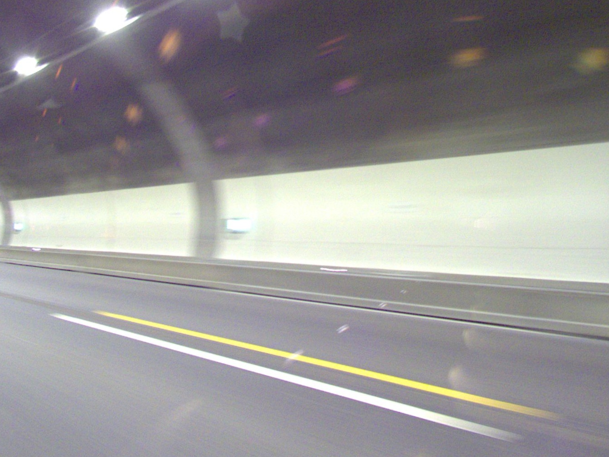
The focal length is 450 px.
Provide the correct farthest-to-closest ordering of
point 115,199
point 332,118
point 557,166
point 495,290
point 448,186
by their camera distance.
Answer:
point 115,199 → point 332,118 → point 448,186 → point 557,166 → point 495,290

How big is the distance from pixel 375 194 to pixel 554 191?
14.4ft

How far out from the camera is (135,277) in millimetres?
10846

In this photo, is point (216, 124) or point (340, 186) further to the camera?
point (216, 124)

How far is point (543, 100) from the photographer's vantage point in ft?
35.0

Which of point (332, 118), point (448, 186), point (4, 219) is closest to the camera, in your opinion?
point (448, 186)

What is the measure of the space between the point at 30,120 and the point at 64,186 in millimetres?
4090

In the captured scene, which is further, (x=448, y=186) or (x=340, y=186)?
(x=340, y=186)

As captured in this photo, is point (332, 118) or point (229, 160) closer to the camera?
point (332, 118)

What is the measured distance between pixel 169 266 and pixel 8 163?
835 inches

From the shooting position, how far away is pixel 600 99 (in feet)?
33.3

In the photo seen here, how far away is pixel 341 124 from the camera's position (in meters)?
13.4

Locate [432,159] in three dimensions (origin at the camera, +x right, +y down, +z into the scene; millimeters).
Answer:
(3354, -1808, 12500)

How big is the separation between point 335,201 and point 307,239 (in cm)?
155

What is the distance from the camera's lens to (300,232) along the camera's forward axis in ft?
49.7

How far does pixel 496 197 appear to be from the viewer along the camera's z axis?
11.9m

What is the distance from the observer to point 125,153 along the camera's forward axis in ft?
62.8

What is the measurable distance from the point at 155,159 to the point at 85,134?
415cm

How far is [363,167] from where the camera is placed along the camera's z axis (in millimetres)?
13653

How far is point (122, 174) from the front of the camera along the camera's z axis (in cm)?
2023

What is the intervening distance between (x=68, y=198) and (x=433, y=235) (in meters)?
20.0

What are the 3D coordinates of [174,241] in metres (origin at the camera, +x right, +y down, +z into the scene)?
(-5.54, 0.55, 18.65)

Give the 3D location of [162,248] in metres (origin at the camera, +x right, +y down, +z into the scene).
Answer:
(-6.17, 0.86, 18.97)
